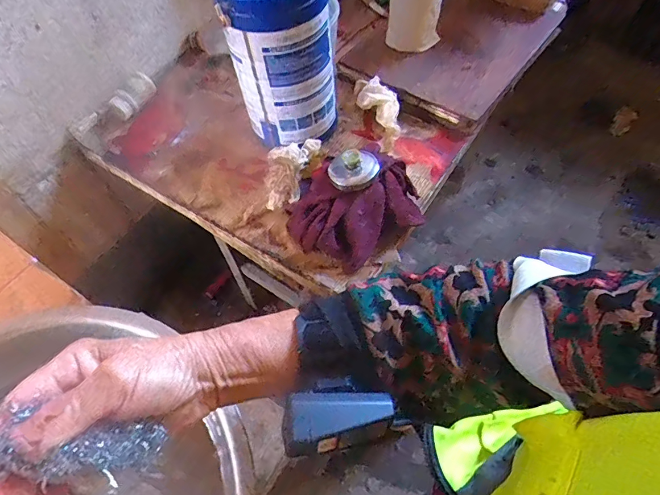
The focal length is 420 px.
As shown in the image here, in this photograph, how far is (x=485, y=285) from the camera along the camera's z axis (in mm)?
281

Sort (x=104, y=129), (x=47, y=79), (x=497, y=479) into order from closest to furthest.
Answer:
(x=497, y=479), (x=47, y=79), (x=104, y=129)

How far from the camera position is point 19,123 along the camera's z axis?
58.9 cm

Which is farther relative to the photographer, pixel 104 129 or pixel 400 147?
pixel 104 129

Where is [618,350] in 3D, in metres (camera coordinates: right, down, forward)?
(0.148, 0.053, 0.216)

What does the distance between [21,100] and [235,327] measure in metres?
0.530

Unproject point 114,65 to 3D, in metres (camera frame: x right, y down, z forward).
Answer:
(-0.334, -0.283, 0.653)

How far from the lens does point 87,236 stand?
2.555ft

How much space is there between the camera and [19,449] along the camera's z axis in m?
0.203

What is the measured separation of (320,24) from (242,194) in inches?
9.13

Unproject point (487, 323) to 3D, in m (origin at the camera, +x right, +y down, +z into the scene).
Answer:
(0.103, 0.050, 0.275)

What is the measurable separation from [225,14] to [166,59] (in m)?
0.327

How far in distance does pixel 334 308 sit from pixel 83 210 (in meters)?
0.636

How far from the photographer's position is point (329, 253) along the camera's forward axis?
1.642 ft

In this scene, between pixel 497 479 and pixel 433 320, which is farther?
pixel 497 479

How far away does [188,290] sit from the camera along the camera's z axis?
1019 millimetres

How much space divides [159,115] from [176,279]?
444 millimetres

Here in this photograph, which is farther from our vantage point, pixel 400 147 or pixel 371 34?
pixel 371 34

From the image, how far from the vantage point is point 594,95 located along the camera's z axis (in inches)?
21.86

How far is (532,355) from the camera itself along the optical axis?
0.260m

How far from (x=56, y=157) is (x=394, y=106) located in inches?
20.54

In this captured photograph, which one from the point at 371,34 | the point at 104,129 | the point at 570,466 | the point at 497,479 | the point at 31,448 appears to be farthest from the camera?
the point at 371,34

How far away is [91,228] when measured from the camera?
30.50 inches
